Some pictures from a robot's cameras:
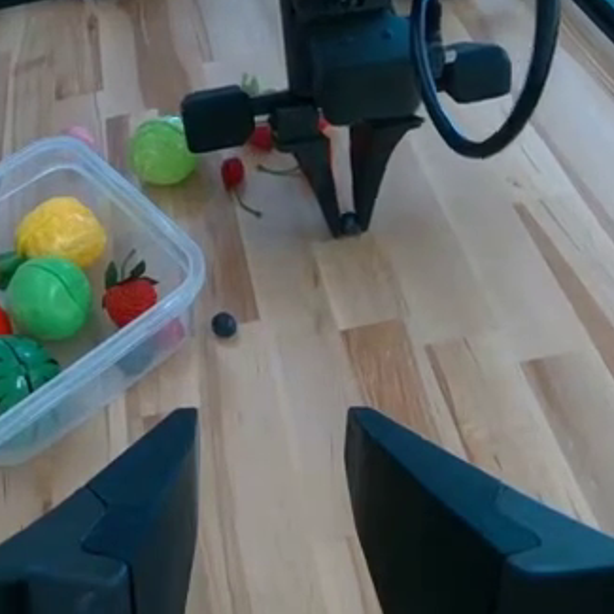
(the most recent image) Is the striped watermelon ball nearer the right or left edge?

Left

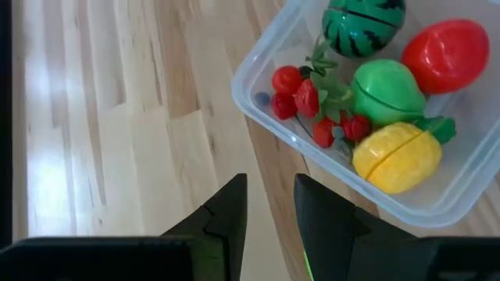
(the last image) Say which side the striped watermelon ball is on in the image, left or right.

Right

